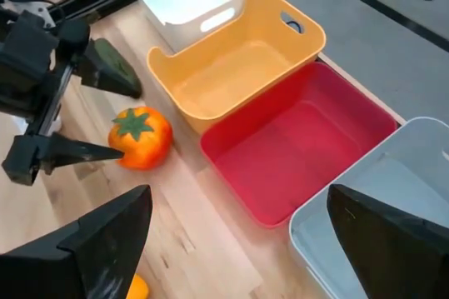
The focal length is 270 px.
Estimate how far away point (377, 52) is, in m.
1.428
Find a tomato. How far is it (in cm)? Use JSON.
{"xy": [140, 137], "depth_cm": 31.4}
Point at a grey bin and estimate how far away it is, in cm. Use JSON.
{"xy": [416, 173], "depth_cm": 31.5}
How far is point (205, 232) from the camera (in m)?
0.317
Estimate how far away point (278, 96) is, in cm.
33.7
